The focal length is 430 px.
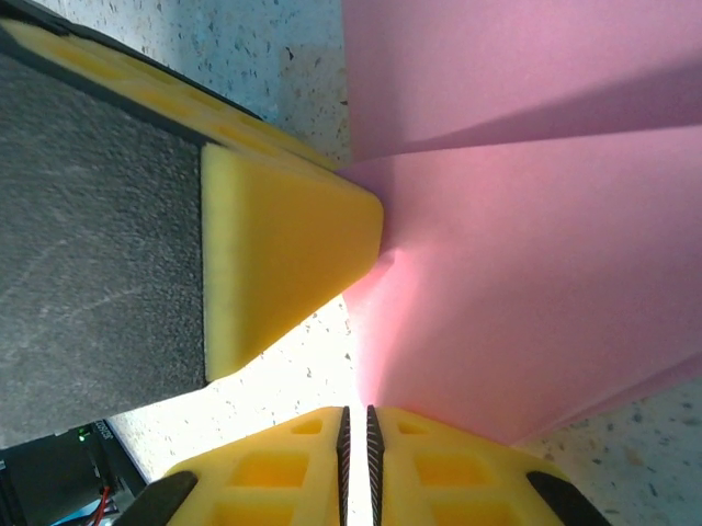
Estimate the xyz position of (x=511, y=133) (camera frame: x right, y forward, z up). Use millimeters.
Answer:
(26, 69, 22)

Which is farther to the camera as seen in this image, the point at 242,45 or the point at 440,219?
the point at 242,45

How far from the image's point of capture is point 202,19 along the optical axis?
121 mm

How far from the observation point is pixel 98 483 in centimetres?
34.3

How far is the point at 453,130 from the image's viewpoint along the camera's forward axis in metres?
0.08

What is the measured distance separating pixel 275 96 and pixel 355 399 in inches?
3.16

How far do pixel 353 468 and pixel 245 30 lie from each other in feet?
0.40

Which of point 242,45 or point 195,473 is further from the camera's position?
point 242,45

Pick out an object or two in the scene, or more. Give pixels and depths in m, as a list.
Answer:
- paper [527, 274]: 0.072 m

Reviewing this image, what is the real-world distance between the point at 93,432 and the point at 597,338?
40.6 cm

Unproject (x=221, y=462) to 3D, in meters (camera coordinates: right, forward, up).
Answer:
(-0.020, 0.065, -0.030)

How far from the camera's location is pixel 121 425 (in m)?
0.32

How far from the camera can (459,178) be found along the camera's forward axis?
77 mm

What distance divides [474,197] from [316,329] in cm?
6.0

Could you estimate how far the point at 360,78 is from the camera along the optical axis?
87 millimetres

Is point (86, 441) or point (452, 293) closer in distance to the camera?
point (452, 293)

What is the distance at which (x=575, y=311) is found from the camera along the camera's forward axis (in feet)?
0.22

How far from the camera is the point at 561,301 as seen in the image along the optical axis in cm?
6.9
